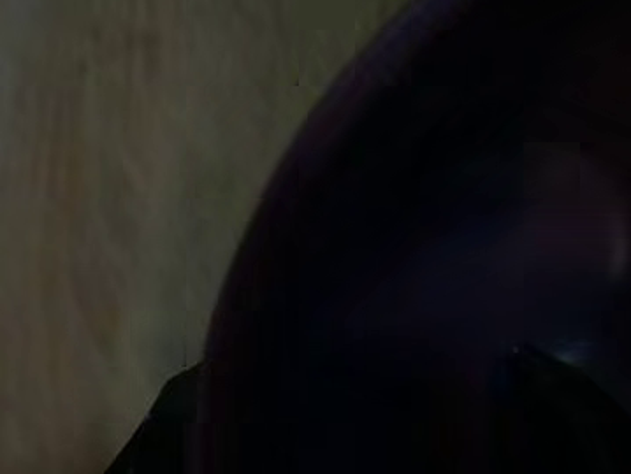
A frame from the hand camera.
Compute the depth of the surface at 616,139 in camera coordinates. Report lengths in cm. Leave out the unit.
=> 10.5
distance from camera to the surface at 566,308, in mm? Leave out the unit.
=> 115
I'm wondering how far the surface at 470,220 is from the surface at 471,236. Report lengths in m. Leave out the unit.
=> 0.003
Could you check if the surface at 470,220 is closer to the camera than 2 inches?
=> no
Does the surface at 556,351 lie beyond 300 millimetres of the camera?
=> no
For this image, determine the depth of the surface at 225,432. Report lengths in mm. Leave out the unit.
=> 72
